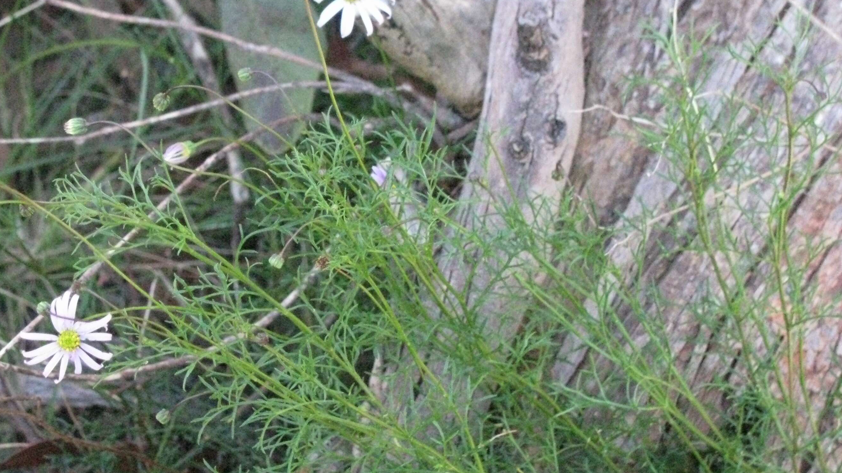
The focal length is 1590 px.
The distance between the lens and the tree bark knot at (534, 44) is 56.0 cm.
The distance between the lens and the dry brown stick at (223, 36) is 59.5 cm.
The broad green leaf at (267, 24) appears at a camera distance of 68.7 cm.
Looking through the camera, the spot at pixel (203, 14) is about 72.9 cm away.
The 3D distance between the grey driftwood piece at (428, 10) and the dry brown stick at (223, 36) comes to 7.7 cm.
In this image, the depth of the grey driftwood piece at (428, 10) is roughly 58.5 cm.
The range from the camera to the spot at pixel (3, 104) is 72.8 cm.
